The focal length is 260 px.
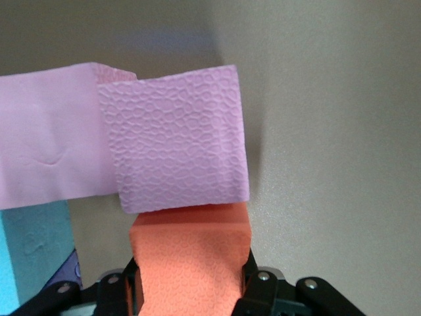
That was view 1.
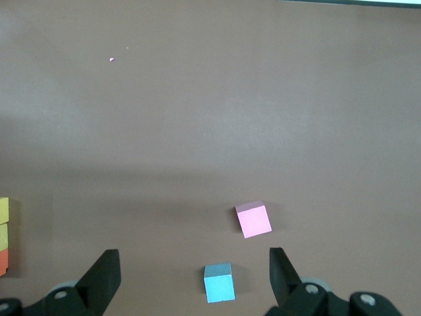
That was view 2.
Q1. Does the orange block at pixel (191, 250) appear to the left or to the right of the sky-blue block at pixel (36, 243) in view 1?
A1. right

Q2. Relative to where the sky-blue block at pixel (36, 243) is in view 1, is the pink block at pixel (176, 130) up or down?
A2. up

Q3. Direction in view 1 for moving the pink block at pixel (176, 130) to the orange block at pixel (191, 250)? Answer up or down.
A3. down

